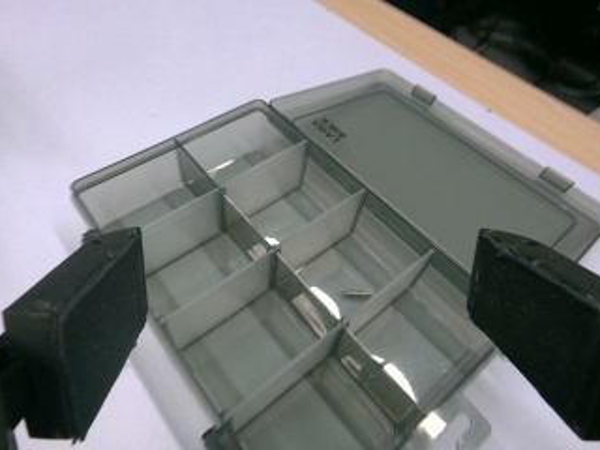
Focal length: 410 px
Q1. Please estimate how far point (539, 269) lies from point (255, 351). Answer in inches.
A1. 6.1

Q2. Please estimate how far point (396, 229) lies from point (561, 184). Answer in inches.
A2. 5.6

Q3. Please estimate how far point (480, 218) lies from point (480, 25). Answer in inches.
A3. 65.2

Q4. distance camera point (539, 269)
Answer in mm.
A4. 79

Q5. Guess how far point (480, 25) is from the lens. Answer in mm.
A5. 1618

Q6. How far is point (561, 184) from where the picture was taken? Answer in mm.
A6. 286

